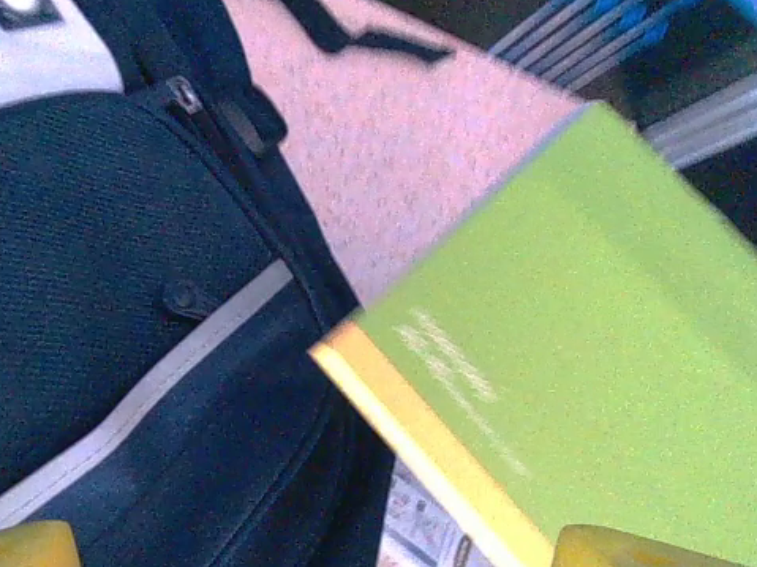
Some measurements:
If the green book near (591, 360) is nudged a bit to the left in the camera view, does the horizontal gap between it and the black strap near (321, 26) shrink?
yes

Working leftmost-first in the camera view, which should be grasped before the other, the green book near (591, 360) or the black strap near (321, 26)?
the black strap

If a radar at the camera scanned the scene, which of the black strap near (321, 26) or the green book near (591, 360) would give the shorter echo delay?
the green book

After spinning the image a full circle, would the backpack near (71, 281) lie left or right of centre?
left

